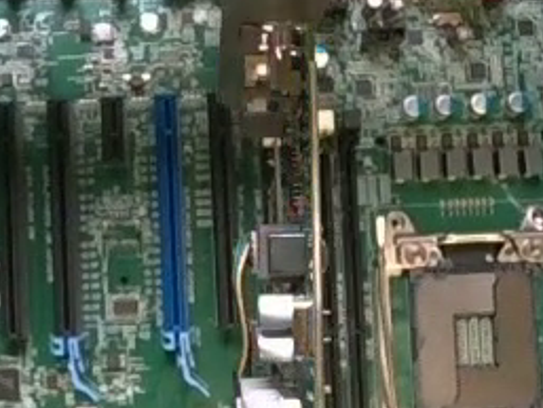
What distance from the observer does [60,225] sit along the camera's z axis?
0.311 m

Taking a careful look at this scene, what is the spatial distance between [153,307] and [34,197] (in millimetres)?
63

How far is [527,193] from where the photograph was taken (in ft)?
1.100

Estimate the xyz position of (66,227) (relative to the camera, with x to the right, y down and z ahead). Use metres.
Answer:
(-0.078, 0.009, 0.310)

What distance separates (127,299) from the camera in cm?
31.8

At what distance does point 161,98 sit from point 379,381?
0.451 ft

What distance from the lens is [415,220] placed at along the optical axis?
330 millimetres

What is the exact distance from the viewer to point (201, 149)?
1.060ft

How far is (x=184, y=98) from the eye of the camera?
1.064 feet

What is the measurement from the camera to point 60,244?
1.019 feet

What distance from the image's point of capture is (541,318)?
1.093 feet

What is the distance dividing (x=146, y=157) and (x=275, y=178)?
51mm

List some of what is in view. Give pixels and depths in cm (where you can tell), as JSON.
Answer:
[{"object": "CPU socket", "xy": [470, 343], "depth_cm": 33.0}, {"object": "gpu", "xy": [277, 282]}]

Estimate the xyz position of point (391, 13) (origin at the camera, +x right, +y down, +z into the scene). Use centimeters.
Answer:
(4.7, -7.5, 33.3)

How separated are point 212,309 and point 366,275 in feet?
0.201

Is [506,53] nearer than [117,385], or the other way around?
[117,385]
